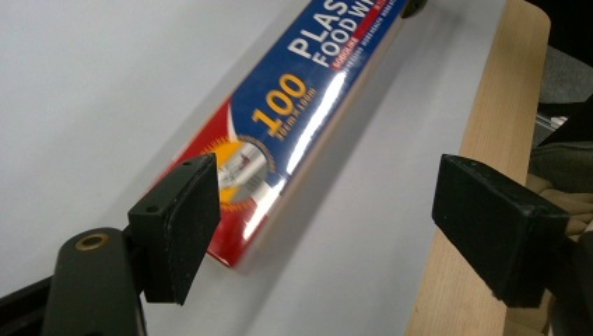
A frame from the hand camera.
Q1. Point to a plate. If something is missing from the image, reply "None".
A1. None

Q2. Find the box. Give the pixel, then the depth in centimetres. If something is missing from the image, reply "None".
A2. (294, 118), 17 centimetres

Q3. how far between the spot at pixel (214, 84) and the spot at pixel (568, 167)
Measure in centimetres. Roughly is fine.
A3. 41 centimetres

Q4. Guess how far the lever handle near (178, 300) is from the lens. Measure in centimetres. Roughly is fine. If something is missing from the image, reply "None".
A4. None

